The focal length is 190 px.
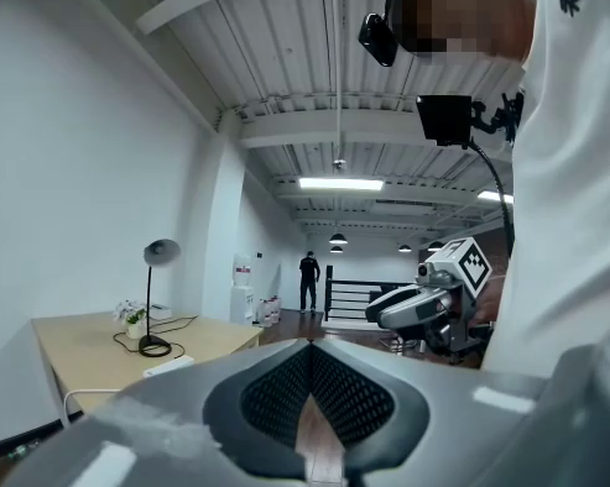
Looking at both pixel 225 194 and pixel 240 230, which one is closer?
pixel 225 194

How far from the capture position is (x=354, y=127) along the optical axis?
1.732 metres

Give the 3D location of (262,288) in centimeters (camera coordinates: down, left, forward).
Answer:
(82.0, 75.8, 328.3)

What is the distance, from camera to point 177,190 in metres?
1.435

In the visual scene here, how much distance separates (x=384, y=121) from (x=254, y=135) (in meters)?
1.429

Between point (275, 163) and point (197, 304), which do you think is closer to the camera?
point (197, 304)

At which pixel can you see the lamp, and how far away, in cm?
(161,252), 63.7 cm

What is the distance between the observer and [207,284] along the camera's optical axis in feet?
5.169

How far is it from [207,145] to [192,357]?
6.439ft

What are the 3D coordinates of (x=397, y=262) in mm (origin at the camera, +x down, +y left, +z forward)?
(449, -2167, 4116)

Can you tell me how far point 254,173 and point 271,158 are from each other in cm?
41.0

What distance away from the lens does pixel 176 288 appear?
4.820ft

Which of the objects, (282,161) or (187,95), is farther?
(282,161)

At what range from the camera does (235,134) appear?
6.047 ft

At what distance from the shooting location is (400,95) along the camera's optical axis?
1.488 metres

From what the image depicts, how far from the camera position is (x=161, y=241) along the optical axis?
61.9cm

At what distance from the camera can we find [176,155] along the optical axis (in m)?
1.364

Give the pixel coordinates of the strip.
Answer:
(170, 367)

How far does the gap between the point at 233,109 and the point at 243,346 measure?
2.298 meters
